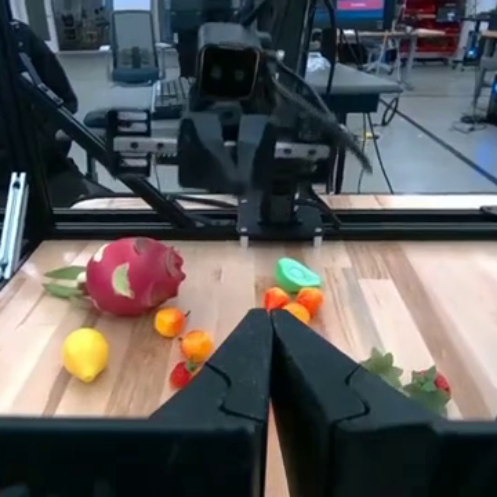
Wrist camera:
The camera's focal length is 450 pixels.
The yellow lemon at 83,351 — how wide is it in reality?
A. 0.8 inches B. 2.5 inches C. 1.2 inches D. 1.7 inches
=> D.
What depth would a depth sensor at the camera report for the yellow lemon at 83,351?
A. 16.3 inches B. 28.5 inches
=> A.
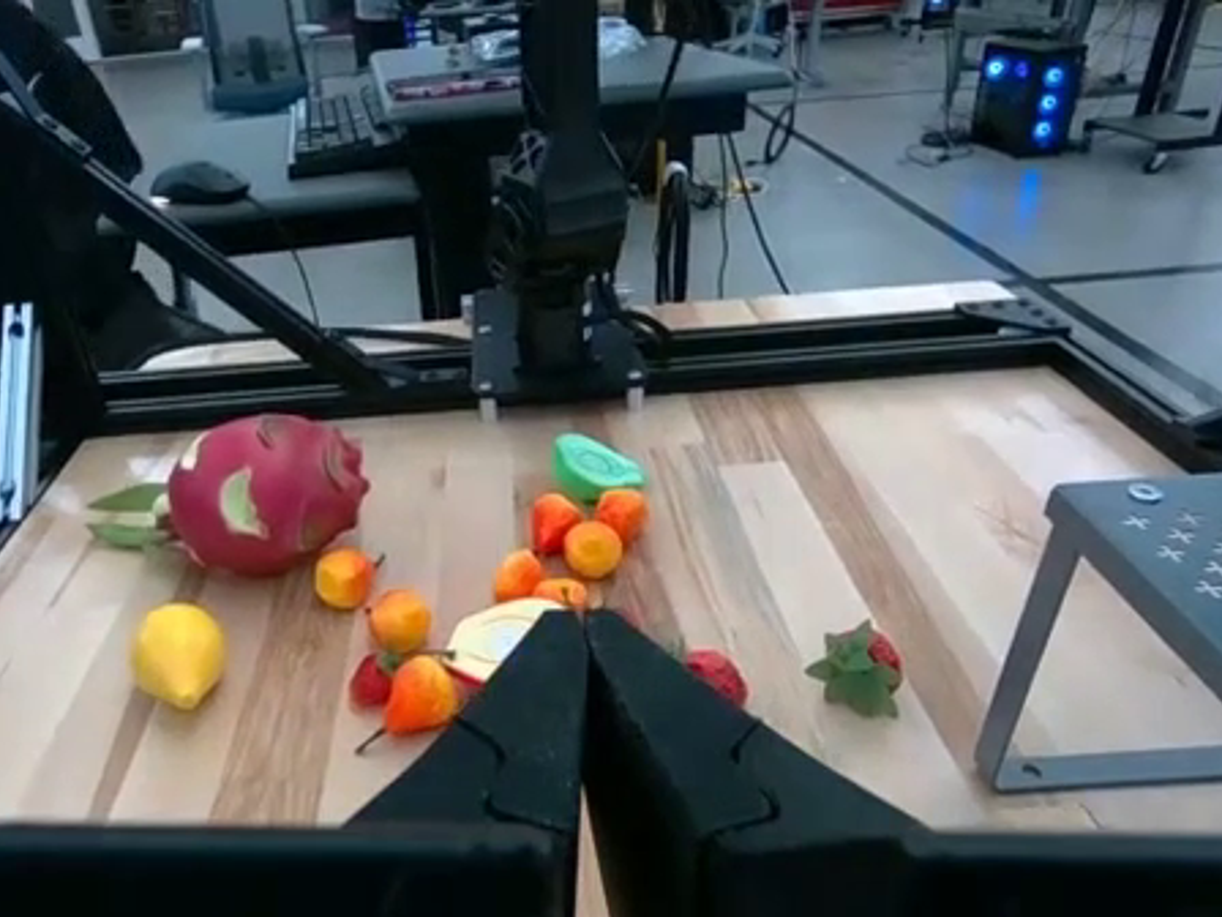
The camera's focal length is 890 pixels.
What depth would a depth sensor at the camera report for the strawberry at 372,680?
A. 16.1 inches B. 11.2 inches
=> A.
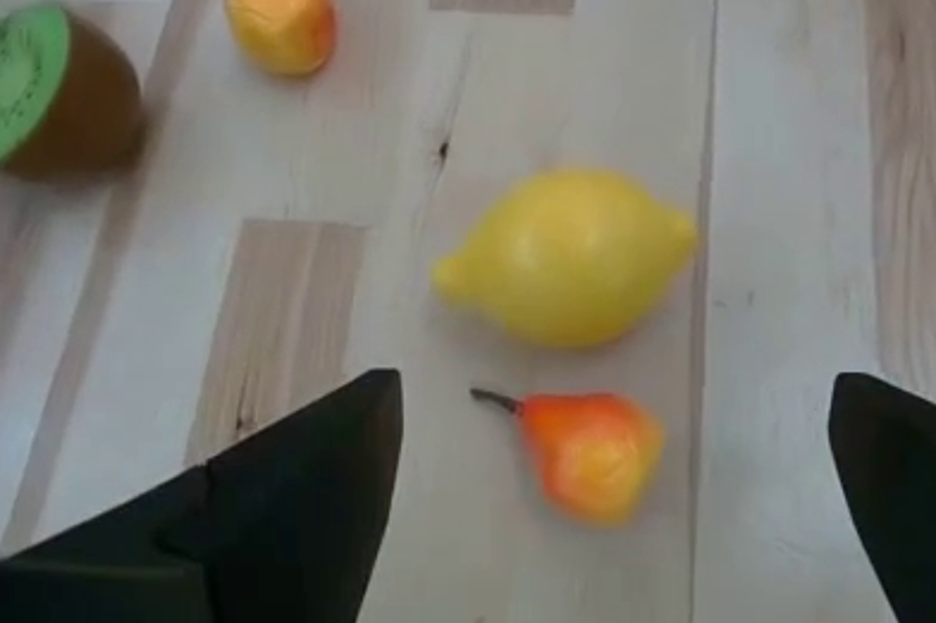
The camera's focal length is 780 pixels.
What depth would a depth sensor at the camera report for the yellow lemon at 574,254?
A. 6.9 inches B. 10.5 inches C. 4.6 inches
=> A.
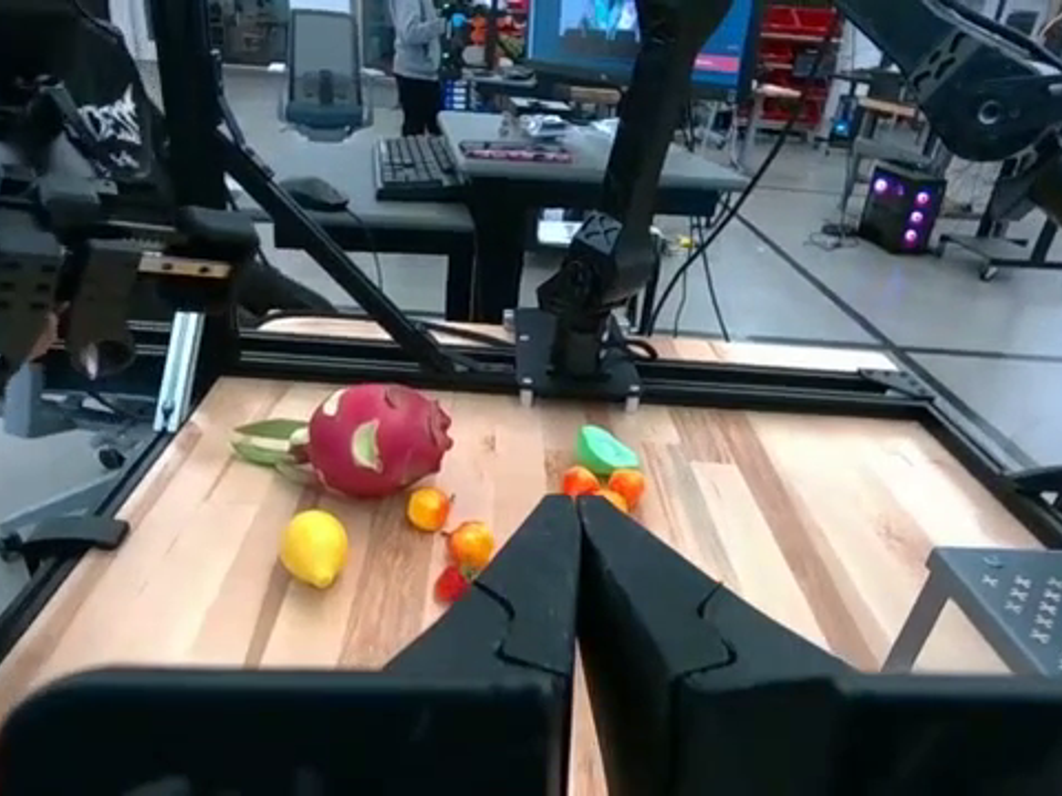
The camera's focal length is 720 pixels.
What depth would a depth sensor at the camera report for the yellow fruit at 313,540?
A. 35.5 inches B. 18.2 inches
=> B.
